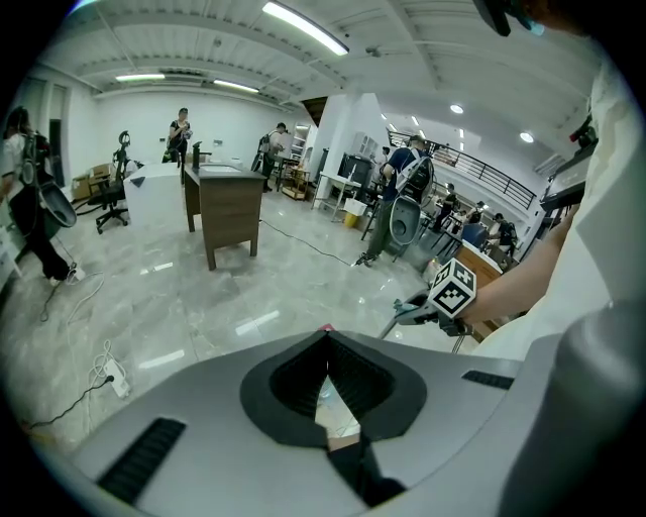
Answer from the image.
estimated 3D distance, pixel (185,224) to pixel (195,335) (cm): 149
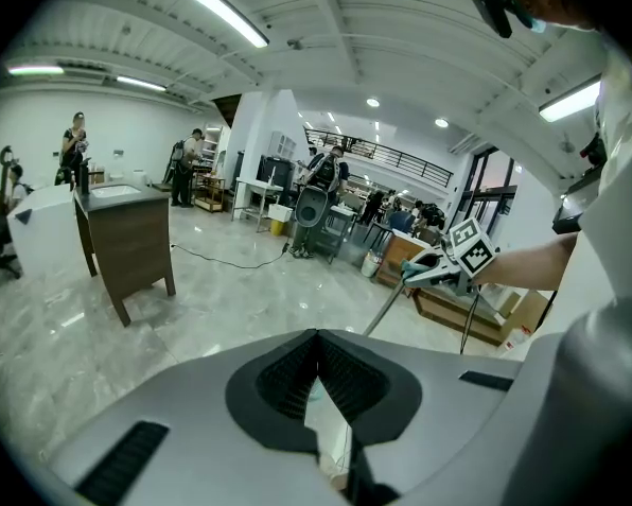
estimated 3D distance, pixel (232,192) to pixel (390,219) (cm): 339
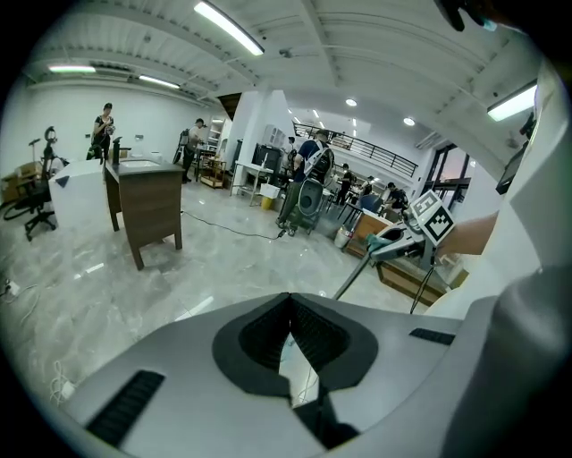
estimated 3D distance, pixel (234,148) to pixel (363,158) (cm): 595
